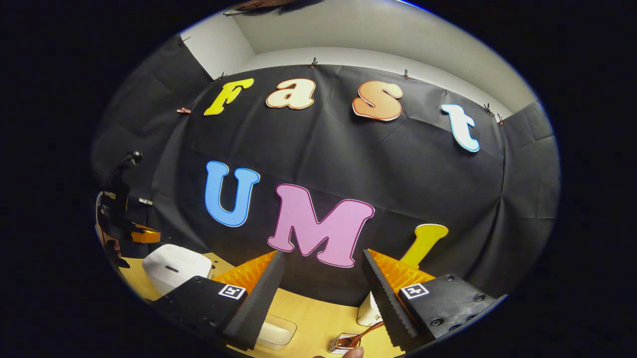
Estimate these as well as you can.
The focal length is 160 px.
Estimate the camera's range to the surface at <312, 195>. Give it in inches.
20.8 in
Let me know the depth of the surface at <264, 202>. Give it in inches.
22.0 in
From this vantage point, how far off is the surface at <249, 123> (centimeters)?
60.3 cm
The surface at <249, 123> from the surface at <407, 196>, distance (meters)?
0.714 m
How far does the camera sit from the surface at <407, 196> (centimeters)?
47.9 cm
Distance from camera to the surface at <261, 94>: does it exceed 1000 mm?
no
